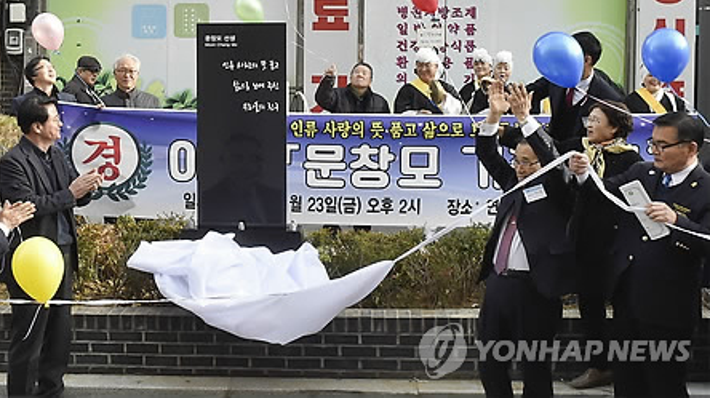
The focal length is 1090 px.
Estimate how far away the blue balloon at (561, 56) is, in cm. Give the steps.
Endpoints: (558, 31), (558, 86)
True span: about 31.0 cm
Span in the image = 86 - 31 = 55 px
Distance = focal length * true span / span in the image = 1090 * 31.0 / 55 = 614.4 cm
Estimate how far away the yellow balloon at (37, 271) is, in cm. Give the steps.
Endpoints: (39, 236), (39, 303)
True span: about 33.4 cm
Span in the image = 303 - 236 = 67 px
Distance = focal length * true span / span in the image = 1090 * 33.4 / 67 = 543.4 cm
